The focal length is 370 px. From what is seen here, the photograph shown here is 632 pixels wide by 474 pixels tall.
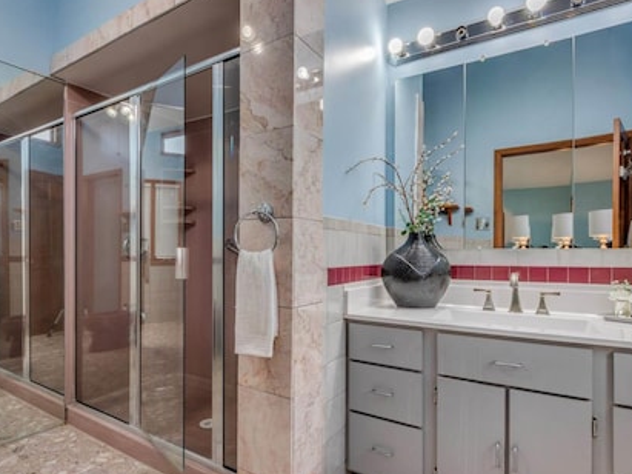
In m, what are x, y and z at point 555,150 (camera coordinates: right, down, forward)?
(1.14, -0.41, 1.93)

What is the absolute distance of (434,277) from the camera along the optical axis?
182 centimetres

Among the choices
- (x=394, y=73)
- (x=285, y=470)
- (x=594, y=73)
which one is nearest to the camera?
(x=285, y=470)

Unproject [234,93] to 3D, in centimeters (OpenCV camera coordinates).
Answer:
(-40, -68, 180)

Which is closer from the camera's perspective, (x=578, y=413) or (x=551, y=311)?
(x=578, y=413)

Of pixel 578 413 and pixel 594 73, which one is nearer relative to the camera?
pixel 578 413

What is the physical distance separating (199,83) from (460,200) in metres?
1.50

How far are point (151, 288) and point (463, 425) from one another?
5.37 ft

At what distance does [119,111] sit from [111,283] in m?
1.07

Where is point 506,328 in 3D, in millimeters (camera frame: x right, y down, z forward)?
(683, 338, 1398)

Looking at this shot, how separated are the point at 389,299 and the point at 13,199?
8.76ft

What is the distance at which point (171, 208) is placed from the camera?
6.21 feet

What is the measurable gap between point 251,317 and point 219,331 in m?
0.59

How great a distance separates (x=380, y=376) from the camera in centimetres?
158

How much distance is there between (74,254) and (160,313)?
82cm

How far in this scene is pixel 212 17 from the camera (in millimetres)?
1706

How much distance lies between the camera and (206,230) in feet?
6.39

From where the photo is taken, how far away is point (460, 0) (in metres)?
2.17

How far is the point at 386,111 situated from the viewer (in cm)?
227

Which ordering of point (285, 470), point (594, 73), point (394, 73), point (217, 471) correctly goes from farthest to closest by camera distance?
point (394, 73)
point (594, 73)
point (217, 471)
point (285, 470)

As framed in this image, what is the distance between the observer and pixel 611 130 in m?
1.85

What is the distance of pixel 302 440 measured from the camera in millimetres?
1293

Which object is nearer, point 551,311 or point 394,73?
point 551,311
